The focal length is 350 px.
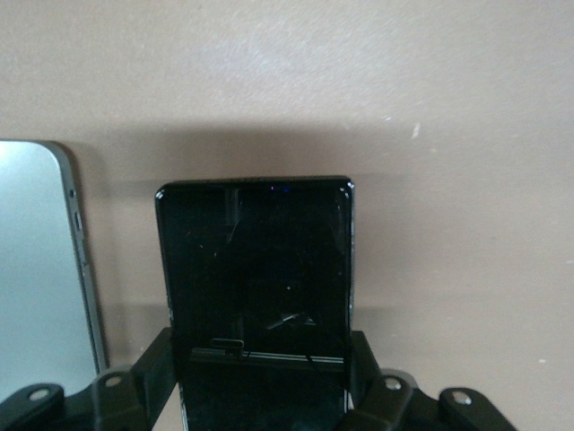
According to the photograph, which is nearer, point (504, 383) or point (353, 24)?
point (353, 24)

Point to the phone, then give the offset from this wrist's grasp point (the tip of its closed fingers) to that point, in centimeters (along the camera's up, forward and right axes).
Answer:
(255, 269), offset (4.1, -3.8, -0.1)

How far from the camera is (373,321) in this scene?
0.166 metres

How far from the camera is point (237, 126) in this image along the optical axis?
0.461ft

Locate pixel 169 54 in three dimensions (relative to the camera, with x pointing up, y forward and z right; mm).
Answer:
(63, 133, -46)

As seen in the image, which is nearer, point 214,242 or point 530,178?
point 214,242

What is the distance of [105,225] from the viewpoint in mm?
153

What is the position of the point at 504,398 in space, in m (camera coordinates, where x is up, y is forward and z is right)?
(-0.094, 0.179, 0.112)

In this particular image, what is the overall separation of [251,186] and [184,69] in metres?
0.057

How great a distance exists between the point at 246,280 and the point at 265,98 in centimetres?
7.1

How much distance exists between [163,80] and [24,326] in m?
0.130

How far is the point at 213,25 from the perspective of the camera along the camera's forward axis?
0.130m

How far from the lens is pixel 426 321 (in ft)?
0.545

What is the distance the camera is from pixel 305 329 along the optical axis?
5.07 inches

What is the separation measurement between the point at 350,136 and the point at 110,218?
109 mm

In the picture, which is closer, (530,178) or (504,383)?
(530,178)

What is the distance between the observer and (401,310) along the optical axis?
0.164 m

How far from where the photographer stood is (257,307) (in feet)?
0.422
